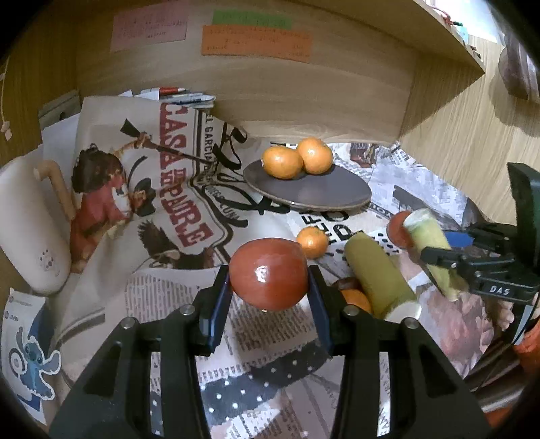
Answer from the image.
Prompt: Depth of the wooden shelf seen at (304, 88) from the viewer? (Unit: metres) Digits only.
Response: 0.356

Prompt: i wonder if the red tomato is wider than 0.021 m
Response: Yes

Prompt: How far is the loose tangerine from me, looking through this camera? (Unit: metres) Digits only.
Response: 0.202

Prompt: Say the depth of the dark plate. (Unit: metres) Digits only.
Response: 0.311

